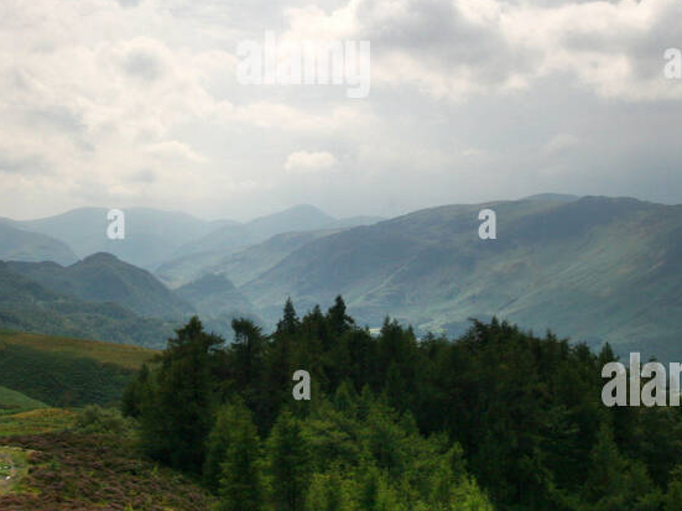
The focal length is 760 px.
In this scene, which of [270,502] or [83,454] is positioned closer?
[270,502]

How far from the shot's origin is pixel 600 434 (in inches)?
3214

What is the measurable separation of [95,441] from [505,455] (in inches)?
1599

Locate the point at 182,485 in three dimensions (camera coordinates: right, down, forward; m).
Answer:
(-13.46, 18.83, 67.68)

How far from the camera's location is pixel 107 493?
5801 cm

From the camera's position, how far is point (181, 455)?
75.2m

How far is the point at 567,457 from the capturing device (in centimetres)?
8543

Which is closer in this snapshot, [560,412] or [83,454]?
[83,454]

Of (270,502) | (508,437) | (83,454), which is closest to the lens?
(270,502)

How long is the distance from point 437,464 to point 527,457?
1589 centimetres

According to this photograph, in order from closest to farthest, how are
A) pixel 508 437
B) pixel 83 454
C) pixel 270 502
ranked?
pixel 270 502 → pixel 83 454 → pixel 508 437

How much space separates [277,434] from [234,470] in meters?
6.31

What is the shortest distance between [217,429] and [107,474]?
945 cm

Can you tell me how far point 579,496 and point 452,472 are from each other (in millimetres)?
14910

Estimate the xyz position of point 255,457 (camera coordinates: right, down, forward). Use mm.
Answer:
(-6474, 14489, 59491)

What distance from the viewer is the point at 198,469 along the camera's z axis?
245 feet

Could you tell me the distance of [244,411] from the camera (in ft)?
227

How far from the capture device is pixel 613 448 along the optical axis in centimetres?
8033

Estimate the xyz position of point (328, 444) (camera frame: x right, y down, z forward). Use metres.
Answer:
(-1.26, 15.56, 68.34)

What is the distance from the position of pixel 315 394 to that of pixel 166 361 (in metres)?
15.5

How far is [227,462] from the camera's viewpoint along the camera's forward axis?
60.4m

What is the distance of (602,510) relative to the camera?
249 ft
